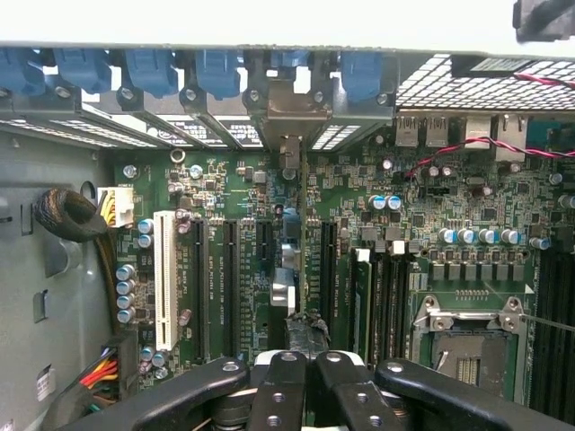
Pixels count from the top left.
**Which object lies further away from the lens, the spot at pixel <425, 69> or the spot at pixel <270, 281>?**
spot at pixel <270, 281>

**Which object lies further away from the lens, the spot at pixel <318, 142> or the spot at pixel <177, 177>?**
spot at pixel <177, 177>

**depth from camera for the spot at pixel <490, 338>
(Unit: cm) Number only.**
23.1

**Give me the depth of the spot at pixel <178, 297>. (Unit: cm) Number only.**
22.7

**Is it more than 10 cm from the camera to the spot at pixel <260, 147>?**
Yes.

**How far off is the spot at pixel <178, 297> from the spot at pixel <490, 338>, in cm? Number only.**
20.6

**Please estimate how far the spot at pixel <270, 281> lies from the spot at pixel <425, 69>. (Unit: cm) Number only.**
15.1

